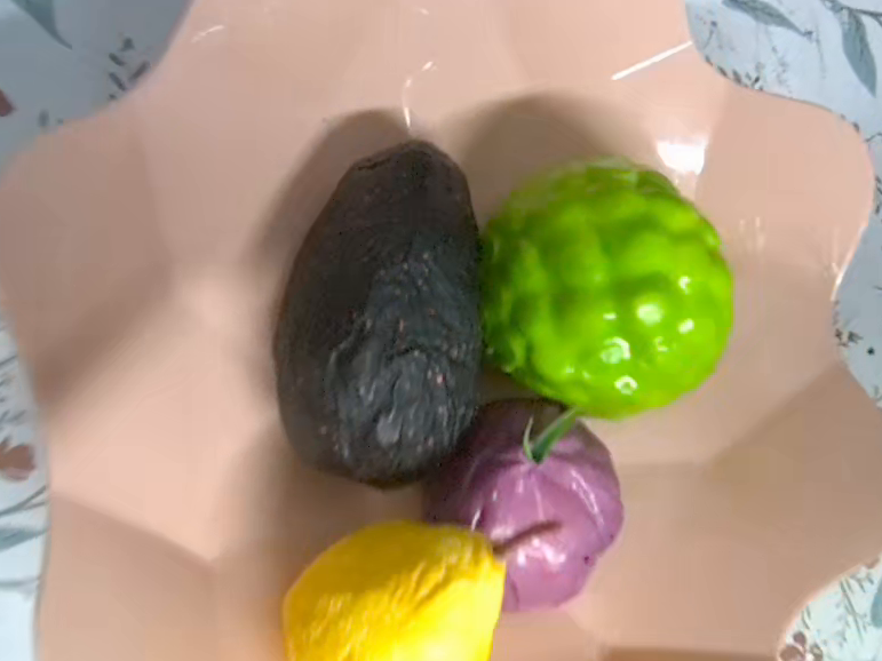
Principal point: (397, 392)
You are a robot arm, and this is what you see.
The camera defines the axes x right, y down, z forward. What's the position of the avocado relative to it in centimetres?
(-0.7, -1.4, 19.2)
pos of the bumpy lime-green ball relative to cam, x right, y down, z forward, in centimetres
(5.0, -3.0, 19.3)
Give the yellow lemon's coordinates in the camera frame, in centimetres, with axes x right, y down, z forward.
(-0.3, 4.5, 17.7)
